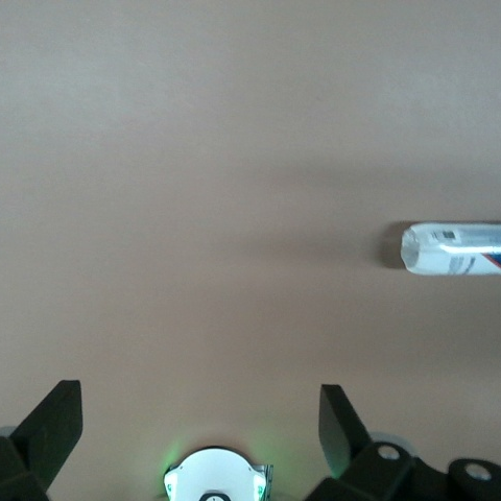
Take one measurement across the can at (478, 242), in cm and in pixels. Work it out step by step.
Actual size: about 7.4 cm
Edge pixels: (478, 222), (478, 275)
Size in pixels = 275 - 222 = 53 px
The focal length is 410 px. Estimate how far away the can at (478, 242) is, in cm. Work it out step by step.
Distance = focal length * actual size / size in pixels = 410 * 7.4 / 53 = 57.2 cm
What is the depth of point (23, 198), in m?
0.591
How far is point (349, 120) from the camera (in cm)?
56.4
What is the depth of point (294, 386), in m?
0.701
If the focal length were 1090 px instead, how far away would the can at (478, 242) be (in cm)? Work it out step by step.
Distance = focal length * actual size / size in pixels = 1090 * 7.4 / 53 = 152.2 cm
